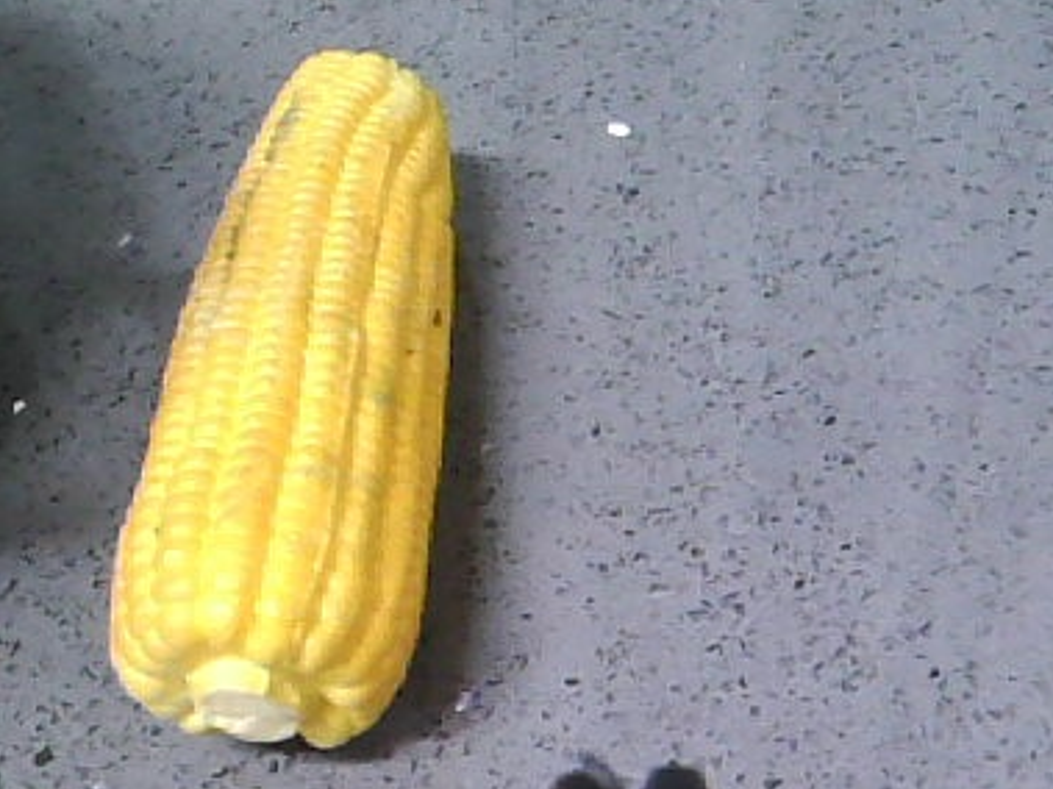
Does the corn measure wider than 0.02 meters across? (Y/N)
Y
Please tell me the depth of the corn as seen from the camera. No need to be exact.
about 0.21 meters
